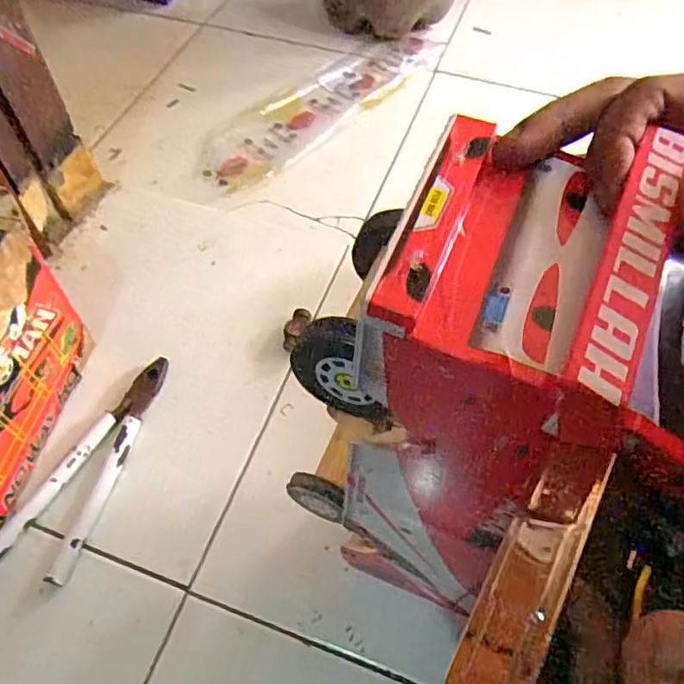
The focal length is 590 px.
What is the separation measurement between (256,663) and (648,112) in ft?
1.459

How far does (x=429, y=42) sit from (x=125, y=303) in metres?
0.625

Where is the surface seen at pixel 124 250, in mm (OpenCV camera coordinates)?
(-250, -106, 670)

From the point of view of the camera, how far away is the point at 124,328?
61.0cm

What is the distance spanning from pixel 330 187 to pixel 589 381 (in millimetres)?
627

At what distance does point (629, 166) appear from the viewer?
0.203 meters

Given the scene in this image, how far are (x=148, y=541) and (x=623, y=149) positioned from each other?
1.504 ft

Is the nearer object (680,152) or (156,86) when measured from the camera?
(680,152)

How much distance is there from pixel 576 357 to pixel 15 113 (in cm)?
60.9

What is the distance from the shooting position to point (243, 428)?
21.96 inches

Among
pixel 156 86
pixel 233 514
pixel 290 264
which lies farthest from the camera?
pixel 156 86

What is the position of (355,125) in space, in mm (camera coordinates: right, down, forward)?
(19, -300, 813)

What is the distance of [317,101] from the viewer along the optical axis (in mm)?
839

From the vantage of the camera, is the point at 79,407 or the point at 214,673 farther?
the point at 79,407

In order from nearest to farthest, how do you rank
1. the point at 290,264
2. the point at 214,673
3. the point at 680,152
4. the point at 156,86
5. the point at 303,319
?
the point at 680,152 → the point at 214,673 → the point at 303,319 → the point at 290,264 → the point at 156,86

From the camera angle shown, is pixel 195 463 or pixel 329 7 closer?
pixel 195 463

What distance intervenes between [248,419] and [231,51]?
2.030ft

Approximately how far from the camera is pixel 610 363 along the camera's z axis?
0.165 meters

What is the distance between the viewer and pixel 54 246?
666 millimetres

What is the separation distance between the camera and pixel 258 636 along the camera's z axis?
0.459 metres

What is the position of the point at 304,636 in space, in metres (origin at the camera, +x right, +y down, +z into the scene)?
(-0.029, 0.230, 0.461)

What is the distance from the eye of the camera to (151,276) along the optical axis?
25.66 inches

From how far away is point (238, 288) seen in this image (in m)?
0.641
